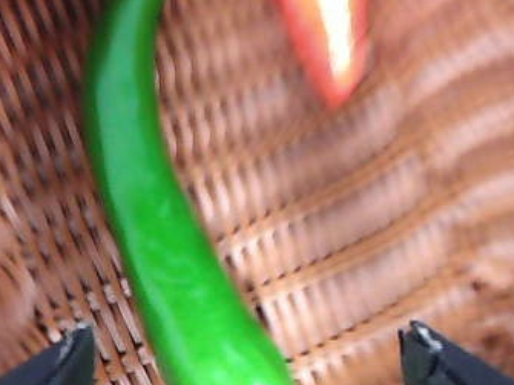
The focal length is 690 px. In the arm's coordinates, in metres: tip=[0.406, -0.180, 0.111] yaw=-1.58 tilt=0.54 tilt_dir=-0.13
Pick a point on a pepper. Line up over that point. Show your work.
Pepper: at (224, 370)
Spot straight below the gripper: (237, 342)
Error right in the image ≈ -0.003 m
Error up in the image ≈ -0.007 m
Image right, in the arm's axes = (cos(yaw), sin(yaw)) = (cos(-1.58), sin(-1.58)) = (-0.009, -1.000)
Image up, in the arm's axes = (-sin(yaw), cos(yaw)) = (1.000, -0.009)
Move = error right × image right + error up × image up = -0.003 × (-0.009, -1.000) + (-0.007) × (1.000, -0.009) = (-0.007, 0.003) m
New position = tip + move = (0.406, -0.180) + (-0.007, 0.003) = (0.399, -0.177) m
Length of the move = √((-0.007)² + 0.003²) = 0.008 m
Lined up before the move (within 0.02 m)? 0.008 < 0.02, so yes
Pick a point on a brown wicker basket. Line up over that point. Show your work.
Brown wicker basket: at (493, 194)
Spot straight below the gripper: (237, 342)
Error right in the image ≈ 0.081 m
Error up in the image ≈ 0.045 m
Image right, in the arm's axes = (cos(yaw), sin(yaw)) = (cos(-1.58), sin(-1.58)) = (-0.009, -1.000)
Image up, in the arm's axes = (-sin(yaw), cos(yaw)) = (1.000, -0.009)
Move = error right × image right + error up × image up = 0.081 × (-0.009, -1.000) + 0.045 × (1.000, -0.009) = (0.044, -0.081) m
New position = tip + move = (0.406, -0.180) + (0.044, -0.081) = (0.450, -0.261) m
Length of the move = √(0.044² + (-0.081)²) = 0.092 m
Lined up before the move (within 0.02 m)? 0.092 ≥ 0.02, so no
